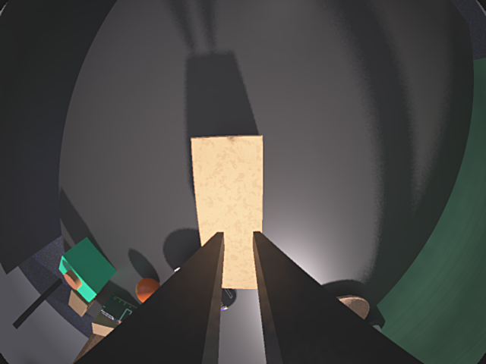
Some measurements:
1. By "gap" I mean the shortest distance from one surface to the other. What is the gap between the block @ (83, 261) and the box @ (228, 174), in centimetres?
19 cm.
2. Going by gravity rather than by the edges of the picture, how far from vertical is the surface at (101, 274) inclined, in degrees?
0°.
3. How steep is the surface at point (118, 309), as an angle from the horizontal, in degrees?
90°.
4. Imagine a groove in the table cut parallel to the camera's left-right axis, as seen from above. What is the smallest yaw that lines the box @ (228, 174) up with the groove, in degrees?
89°.
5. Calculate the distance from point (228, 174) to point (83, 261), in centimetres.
27 cm.
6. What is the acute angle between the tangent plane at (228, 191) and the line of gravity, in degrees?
90°.
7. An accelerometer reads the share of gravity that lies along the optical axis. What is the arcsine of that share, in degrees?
75°.
